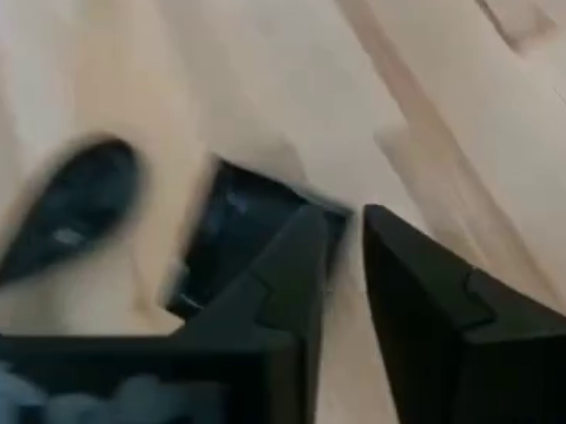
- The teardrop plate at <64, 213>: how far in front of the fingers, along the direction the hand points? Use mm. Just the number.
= 108
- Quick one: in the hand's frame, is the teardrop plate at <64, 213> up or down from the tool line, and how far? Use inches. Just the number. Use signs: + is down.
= 2.0
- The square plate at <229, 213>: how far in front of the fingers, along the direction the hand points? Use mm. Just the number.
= 89
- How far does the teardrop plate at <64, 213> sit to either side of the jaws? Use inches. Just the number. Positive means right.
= -4.8
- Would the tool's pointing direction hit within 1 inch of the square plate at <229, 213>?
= No.
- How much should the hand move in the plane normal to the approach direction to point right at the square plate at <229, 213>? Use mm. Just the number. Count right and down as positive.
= -42, 42
